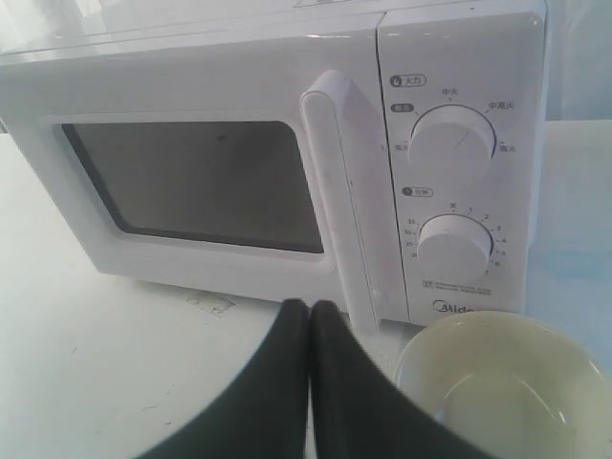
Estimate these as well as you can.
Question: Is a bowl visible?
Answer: yes

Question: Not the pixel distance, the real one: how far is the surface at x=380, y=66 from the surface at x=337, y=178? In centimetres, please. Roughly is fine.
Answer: 7

